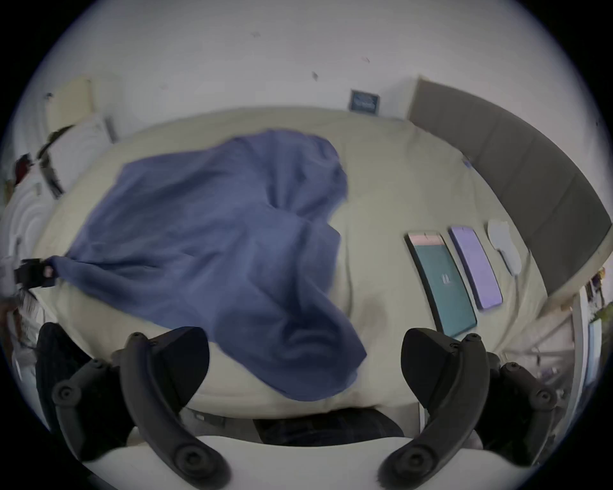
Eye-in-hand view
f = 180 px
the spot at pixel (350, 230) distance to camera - 9.6 in
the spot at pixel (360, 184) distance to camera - 12.1 in
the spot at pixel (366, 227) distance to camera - 9.7 in
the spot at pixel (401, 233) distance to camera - 9.7 in
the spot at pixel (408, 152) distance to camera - 16.7 in
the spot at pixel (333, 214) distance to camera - 10.2 in
